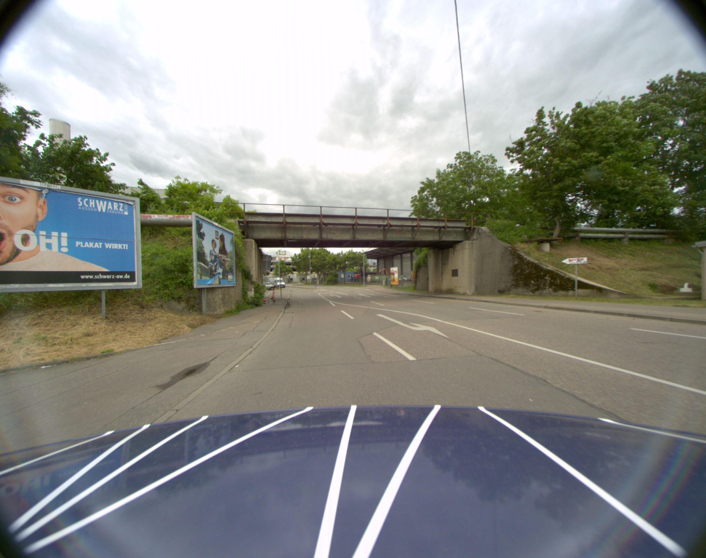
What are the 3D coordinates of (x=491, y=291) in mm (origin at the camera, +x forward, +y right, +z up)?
(18427, 10182, -693)

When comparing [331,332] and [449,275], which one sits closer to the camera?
[331,332]

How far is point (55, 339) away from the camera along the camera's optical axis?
6230mm

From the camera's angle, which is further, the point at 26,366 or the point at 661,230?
the point at 661,230

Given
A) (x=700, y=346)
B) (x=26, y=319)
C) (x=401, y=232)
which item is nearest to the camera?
(x=700, y=346)

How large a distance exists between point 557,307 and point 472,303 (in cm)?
460

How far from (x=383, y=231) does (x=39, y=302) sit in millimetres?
16992

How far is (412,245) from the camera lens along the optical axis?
78.8 feet

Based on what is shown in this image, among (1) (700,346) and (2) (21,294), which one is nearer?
(1) (700,346)

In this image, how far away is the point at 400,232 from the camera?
19392 millimetres

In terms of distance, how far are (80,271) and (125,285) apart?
39.9 inches

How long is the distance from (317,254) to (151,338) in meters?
66.7

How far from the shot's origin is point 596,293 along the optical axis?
13696 mm

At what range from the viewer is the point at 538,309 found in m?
11.9

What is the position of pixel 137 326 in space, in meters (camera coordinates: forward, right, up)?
(7.68, -6.71, -1.38)

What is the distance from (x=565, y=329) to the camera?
25.5 ft

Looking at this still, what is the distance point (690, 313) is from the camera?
8.71 m

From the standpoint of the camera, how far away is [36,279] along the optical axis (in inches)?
254

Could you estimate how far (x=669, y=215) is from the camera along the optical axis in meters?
21.1

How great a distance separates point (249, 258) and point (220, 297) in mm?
4807

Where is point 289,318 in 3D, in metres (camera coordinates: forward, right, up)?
(12.15, -3.19, -1.80)

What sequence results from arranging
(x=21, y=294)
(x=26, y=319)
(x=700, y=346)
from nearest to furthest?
(x=700, y=346), (x=21, y=294), (x=26, y=319)

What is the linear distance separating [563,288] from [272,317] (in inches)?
653
